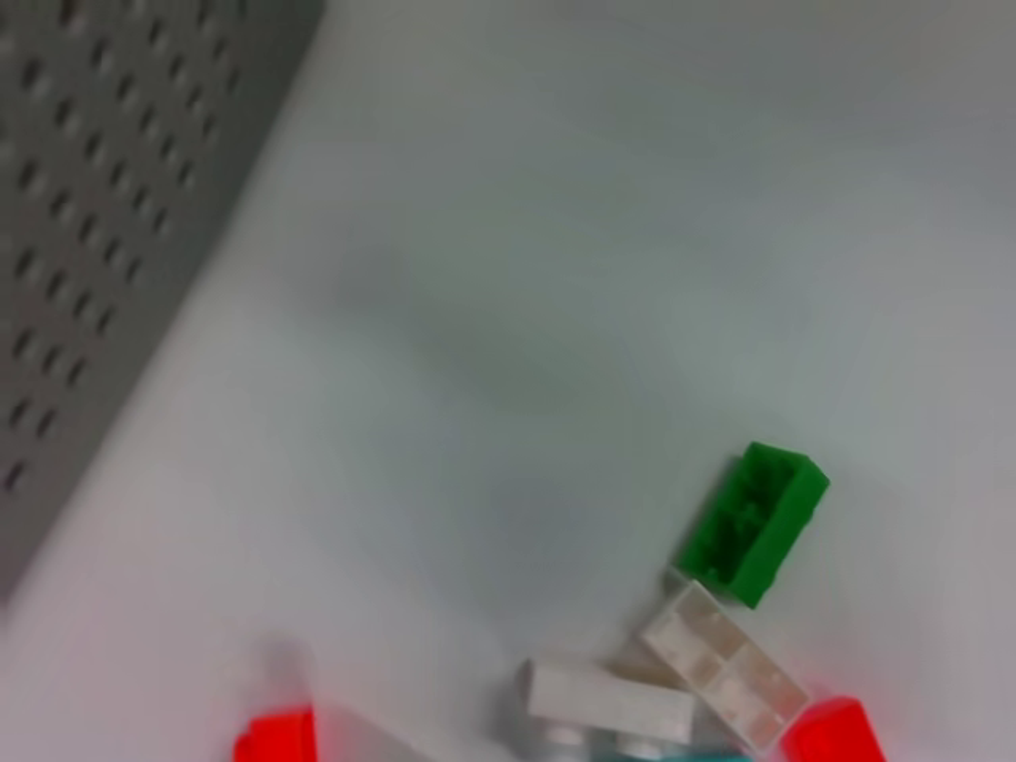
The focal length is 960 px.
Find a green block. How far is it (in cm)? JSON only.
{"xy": [754, 521], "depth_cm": 19.5}
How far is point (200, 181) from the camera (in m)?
0.185
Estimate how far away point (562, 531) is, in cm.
20.3
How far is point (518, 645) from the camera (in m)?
0.199
